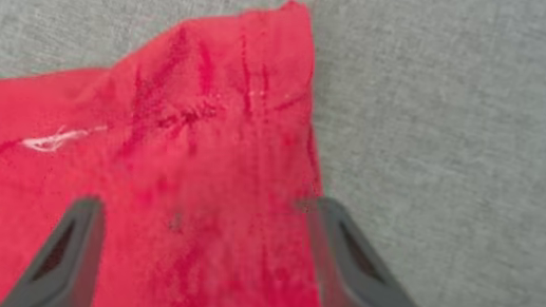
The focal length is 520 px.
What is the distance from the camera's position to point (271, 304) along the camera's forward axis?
0.150 meters

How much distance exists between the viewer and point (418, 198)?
162mm

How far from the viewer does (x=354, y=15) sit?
16.4cm

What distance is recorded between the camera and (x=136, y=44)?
0.157m

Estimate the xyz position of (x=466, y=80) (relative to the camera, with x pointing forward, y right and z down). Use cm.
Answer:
(16.5, 5.7, -2.2)

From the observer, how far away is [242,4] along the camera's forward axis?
160mm

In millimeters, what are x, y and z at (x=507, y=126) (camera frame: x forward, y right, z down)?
(166, 69, -8)

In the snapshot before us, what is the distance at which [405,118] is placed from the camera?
163 mm

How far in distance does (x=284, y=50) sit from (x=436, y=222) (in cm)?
6.9

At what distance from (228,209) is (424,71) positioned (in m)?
0.072

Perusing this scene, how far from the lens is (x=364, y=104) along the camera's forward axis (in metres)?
0.162

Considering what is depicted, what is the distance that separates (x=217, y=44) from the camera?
0.145 meters

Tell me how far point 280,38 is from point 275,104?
0.018 meters

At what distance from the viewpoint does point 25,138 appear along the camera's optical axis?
0.148m

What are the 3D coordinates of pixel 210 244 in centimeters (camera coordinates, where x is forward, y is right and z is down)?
(14.9, -1.8, 2.6)

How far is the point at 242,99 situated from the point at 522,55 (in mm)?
86

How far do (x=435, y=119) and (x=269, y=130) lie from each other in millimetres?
51

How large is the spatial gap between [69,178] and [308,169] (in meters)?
0.072
